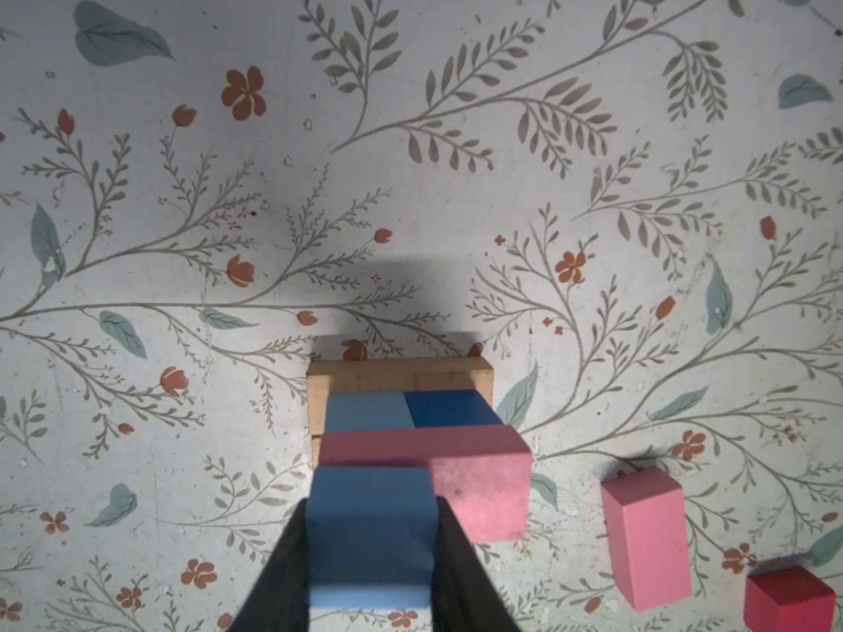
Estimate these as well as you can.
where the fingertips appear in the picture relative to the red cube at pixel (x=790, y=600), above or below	above
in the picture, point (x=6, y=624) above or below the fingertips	below
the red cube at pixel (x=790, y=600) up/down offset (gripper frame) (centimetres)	down: 11.2
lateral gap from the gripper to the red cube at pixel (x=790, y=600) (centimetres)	right: 21.3
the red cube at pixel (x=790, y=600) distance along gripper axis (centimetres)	3.6
